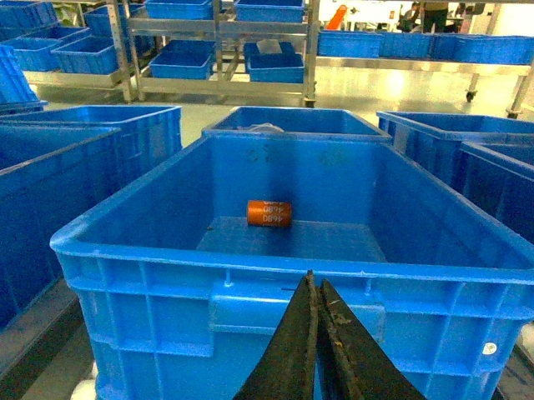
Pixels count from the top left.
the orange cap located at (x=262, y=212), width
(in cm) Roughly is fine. 4cm
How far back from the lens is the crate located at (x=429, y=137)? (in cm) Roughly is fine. 68cm
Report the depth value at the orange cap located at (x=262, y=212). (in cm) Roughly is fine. 60cm
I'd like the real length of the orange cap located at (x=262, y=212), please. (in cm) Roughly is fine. 8cm
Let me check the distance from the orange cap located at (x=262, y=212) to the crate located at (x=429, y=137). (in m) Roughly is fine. 0.38m
